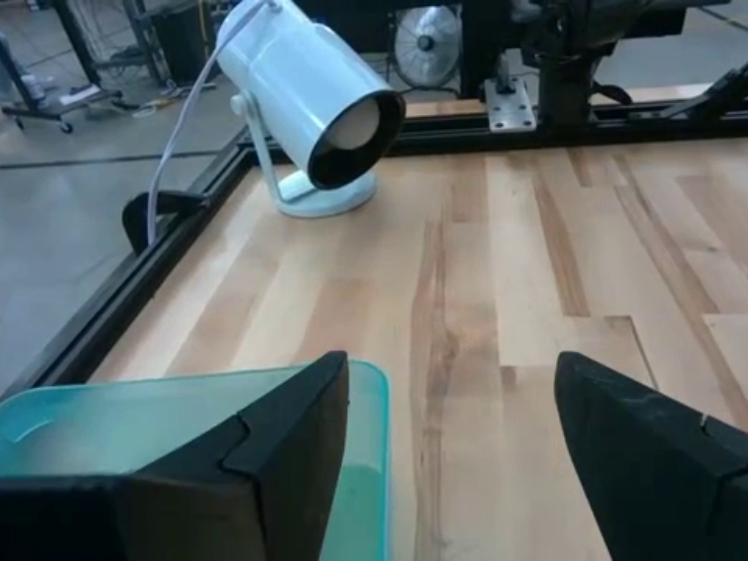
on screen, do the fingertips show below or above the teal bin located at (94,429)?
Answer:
above
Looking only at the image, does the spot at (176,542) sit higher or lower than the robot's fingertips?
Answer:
lower
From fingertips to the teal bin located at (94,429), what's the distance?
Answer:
about 28.5 cm
